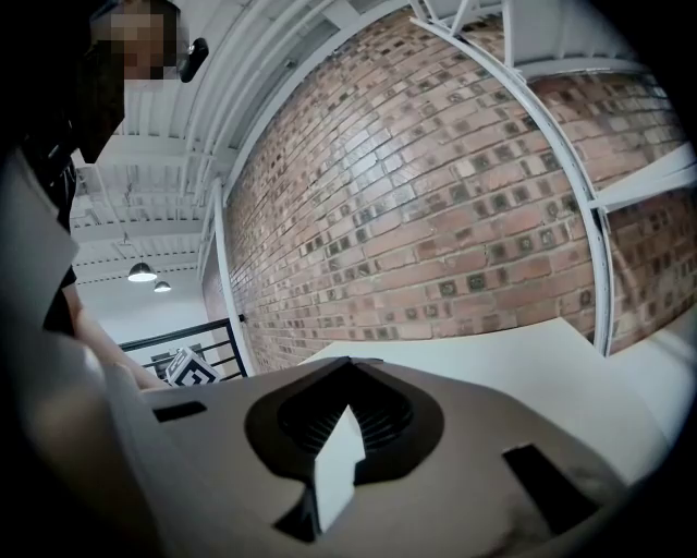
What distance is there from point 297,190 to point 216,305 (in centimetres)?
328.3

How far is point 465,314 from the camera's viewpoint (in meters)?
0.40

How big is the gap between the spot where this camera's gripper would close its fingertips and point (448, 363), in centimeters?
35.3

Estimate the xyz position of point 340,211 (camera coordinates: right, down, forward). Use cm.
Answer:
(-3.6, -25.4, 62.8)

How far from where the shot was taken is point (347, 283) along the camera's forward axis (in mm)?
648

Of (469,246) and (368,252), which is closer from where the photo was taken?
(469,246)

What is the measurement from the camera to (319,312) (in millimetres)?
776

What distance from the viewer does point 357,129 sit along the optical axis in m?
0.53

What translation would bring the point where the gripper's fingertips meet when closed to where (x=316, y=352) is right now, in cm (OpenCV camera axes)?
(-17.3, 36.6, 73.5)

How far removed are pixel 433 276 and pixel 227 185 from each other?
236.4 cm

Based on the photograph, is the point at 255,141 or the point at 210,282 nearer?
the point at 255,141

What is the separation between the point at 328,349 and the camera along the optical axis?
650 millimetres

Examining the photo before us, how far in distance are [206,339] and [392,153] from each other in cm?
225.2

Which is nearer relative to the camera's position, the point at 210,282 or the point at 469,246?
the point at 469,246

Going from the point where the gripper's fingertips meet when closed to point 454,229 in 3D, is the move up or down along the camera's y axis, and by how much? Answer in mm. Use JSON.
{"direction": "up", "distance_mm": 180}

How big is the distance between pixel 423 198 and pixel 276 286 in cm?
95.8

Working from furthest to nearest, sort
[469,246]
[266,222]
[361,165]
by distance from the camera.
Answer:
[266,222], [361,165], [469,246]

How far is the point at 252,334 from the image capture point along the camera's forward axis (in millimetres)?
1527

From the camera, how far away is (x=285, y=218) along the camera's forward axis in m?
0.87

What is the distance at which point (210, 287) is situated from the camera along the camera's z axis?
2934 mm

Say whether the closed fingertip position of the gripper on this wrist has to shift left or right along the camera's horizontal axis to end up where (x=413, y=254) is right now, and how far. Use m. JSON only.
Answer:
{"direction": "right", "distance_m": 0.201}

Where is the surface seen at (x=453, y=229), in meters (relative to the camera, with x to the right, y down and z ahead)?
(0.285, -0.127, 0.398)

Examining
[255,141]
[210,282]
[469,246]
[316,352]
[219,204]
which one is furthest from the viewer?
[210,282]

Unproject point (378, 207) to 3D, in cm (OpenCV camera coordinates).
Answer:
(9.8, -23.1, 52.8)

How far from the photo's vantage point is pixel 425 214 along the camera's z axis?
1.442 ft

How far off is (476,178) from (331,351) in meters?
0.75

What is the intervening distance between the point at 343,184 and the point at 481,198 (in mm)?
480
